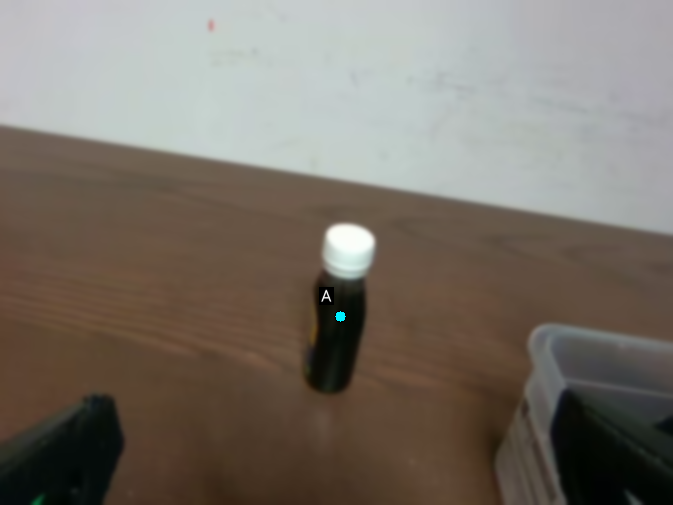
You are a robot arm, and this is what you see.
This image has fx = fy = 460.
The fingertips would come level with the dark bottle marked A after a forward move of 16.0 cm.
